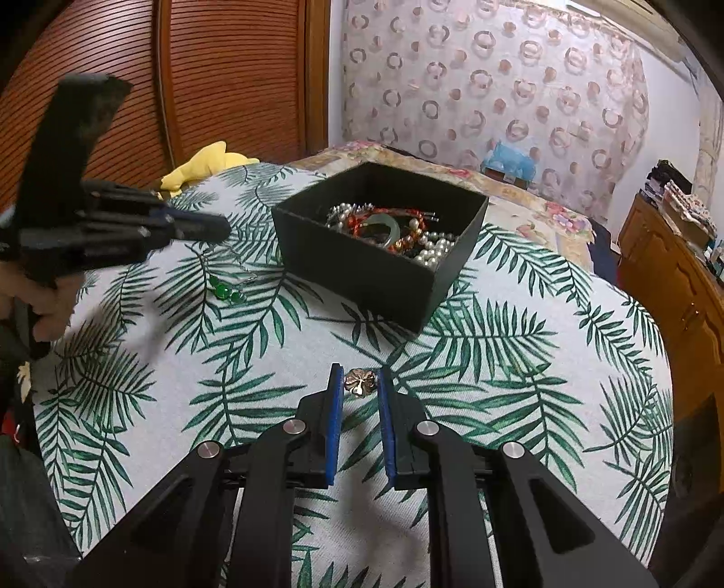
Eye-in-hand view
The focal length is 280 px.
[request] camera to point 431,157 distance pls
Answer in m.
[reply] about 1.848 m
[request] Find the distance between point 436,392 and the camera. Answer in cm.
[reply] about 15.3 cm
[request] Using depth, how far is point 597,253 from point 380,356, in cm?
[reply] about 116.8 cm
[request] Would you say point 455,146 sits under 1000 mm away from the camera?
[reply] no
